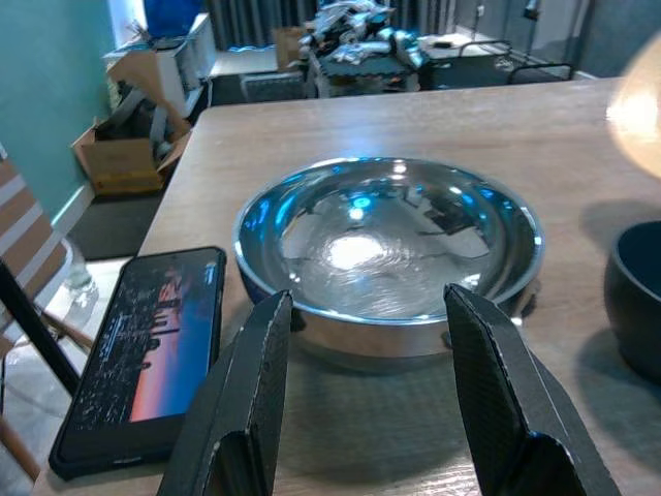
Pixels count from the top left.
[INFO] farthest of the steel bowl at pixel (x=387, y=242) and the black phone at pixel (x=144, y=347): the steel bowl
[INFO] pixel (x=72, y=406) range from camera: 8.9 in
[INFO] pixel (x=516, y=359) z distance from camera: 3.0 in
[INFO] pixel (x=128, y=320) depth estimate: 10.8 in
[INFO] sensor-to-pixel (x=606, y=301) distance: 9.3 in
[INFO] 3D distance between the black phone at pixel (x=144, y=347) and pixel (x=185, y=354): 1.1 in
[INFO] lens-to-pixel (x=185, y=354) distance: 9.9 in
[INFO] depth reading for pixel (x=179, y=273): 12.3 in
